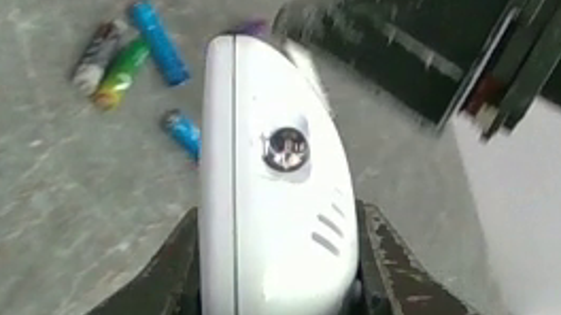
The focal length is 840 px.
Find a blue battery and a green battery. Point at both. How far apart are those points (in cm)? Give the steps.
Blue battery: pixel (147, 22), depth: about 38.8 cm
Green battery: pixel (120, 77), depth: about 35.3 cm
Offset across the image: about 2.8 cm
Depth offset = 38.8 - 35.3 = 3.5 cm
Distance = sqrt(offset across the image^2 + depth offset^2) = sqrt(2.8^2 + 3.5^2) = 4.5 cm
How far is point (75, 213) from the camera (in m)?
0.320
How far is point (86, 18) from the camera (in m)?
0.361
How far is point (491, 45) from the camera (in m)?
0.301
